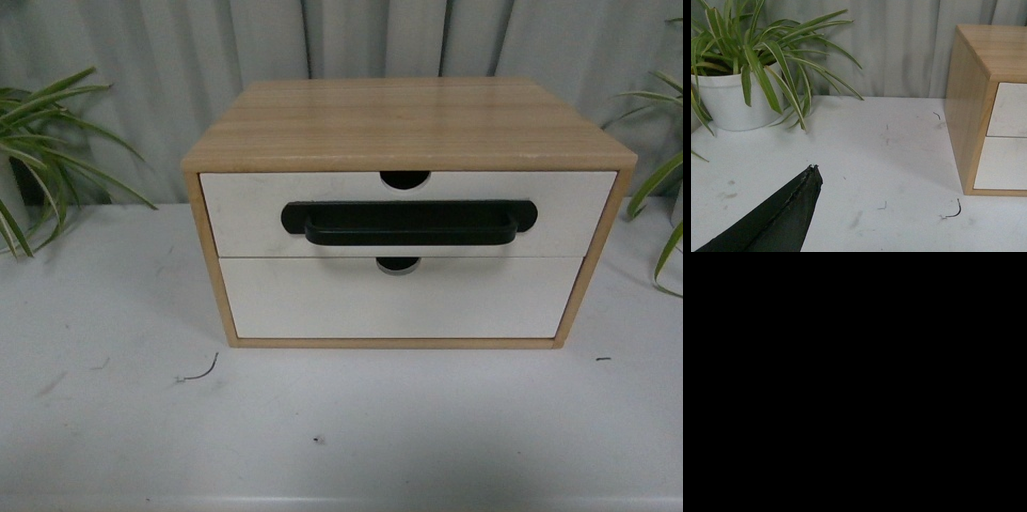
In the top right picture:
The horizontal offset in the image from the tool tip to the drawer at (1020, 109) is 14.6 cm right.
